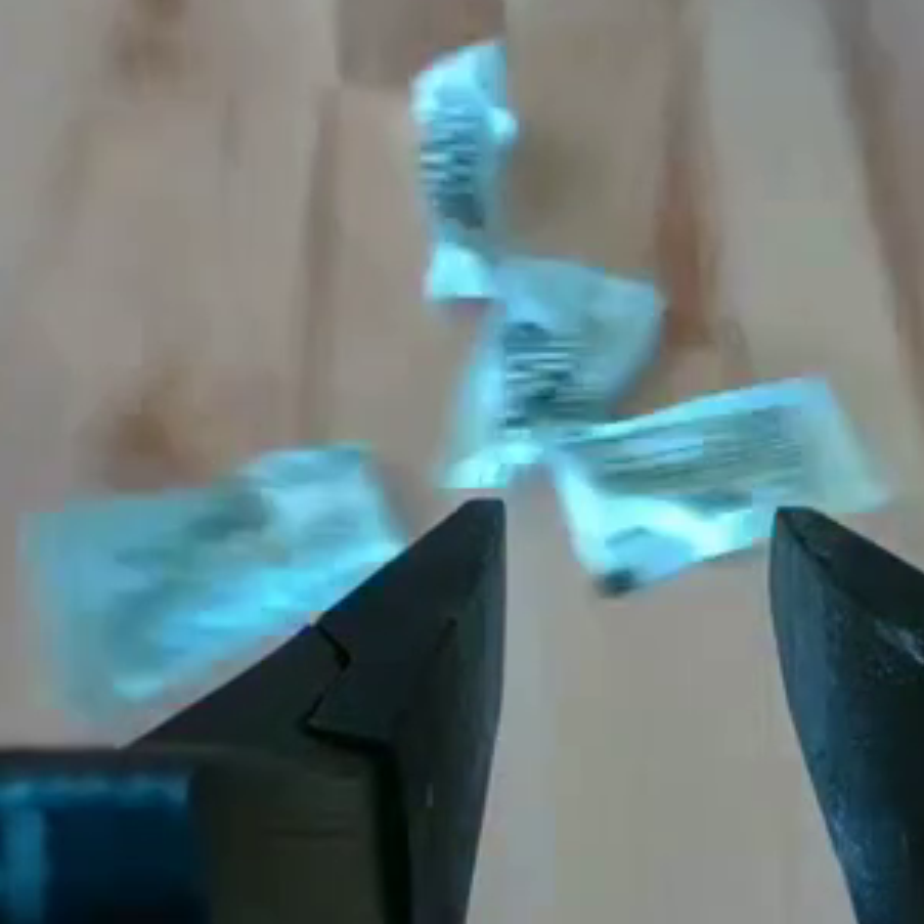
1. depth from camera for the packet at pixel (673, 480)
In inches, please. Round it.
~8 in.
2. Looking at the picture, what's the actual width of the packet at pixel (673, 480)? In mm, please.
~31 mm.
